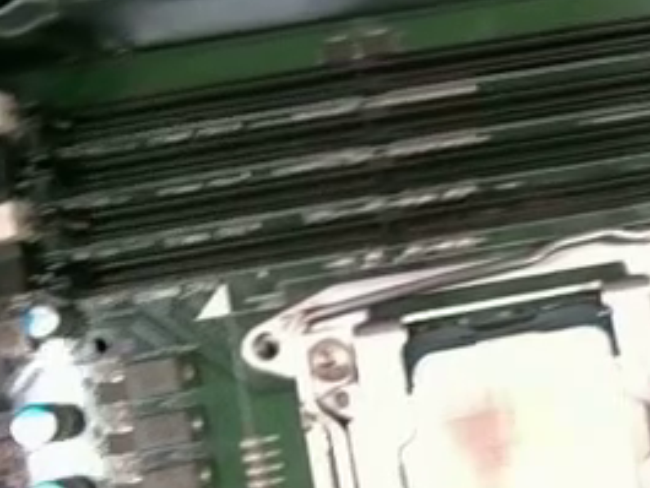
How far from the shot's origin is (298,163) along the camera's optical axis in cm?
20.0

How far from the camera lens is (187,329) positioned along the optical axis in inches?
7.80

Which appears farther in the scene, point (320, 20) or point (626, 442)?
point (320, 20)

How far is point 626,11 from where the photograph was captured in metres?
0.197

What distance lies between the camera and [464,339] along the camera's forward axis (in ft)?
0.612

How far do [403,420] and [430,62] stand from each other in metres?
0.071

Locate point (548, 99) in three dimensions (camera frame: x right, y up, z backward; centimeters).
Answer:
(4.5, 2.9, -19.4)

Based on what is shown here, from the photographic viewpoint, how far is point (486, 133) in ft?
0.649

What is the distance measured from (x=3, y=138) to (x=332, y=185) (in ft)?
0.199

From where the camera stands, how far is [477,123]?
0.645 feet

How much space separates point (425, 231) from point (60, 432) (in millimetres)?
80

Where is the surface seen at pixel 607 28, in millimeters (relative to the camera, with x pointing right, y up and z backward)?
(57, 43, -195)

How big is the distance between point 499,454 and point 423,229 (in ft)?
0.153

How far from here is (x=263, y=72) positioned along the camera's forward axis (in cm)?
20.3

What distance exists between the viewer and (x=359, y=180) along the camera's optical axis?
0.197 meters

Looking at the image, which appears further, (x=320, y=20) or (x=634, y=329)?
(x=320, y=20)

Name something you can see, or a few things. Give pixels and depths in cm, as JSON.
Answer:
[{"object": "cpu", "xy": [523, 459], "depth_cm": 18.1}]
